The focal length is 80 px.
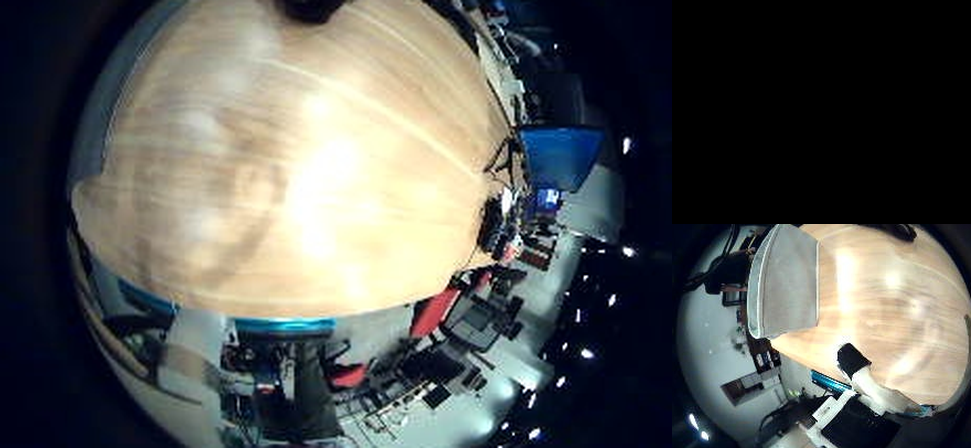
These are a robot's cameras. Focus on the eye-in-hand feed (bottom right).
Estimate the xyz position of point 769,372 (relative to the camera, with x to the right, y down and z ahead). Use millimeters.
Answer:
(-1706, 1160, 2306)

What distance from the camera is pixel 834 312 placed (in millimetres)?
206

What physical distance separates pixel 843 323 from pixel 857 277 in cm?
11.3

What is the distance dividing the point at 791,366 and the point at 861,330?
222.0 centimetres

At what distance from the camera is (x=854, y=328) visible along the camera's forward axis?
181 millimetres

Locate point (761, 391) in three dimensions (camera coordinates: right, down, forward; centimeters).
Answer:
(-225.9, 201.1, 229.2)

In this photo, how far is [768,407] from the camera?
227.3 cm

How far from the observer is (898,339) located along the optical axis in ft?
0.41

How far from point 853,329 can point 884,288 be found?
0.11m

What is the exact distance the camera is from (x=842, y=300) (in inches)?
7.38

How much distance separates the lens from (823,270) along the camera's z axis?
201 mm

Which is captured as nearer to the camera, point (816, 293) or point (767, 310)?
point (767, 310)

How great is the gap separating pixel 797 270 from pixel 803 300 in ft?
0.24

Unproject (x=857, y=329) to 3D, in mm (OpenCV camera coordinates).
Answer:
(81, -16, 177)

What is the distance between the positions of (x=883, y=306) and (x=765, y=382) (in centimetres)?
353.1

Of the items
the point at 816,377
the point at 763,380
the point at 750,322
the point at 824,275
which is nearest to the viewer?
the point at 824,275

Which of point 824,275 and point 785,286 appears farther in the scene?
point 824,275

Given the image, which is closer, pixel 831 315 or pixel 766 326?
pixel 766 326

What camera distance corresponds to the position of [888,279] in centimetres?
11.4

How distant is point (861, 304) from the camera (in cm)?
16.2

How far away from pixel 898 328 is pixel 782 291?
0.24 metres

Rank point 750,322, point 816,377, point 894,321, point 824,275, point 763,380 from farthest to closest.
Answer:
1. point 763,380
2. point 816,377
3. point 750,322
4. point 824,275
5. point 894,321

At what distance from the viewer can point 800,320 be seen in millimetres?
193
